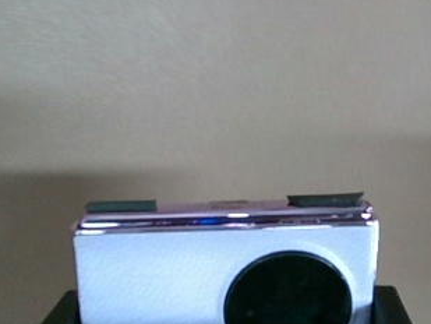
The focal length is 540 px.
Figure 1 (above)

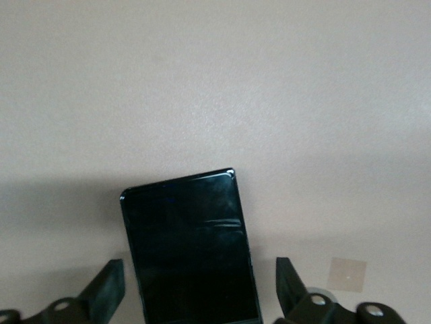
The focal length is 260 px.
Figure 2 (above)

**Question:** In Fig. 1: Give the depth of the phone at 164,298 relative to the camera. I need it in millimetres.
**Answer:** 143 millimeters.

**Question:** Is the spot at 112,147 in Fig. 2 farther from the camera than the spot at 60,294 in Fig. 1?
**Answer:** No.

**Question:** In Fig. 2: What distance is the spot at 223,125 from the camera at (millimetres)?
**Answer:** 172 millimeters.

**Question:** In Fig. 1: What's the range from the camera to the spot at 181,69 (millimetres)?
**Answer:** 250 millimeters.

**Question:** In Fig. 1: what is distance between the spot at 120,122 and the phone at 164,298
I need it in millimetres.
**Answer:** 118 millimeters.

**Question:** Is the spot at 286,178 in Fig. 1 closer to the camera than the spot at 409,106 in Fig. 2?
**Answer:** No.

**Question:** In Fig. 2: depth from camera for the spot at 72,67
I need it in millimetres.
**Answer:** 155 millimeters.

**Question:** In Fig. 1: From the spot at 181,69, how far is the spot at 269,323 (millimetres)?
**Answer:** 140 millimeters.

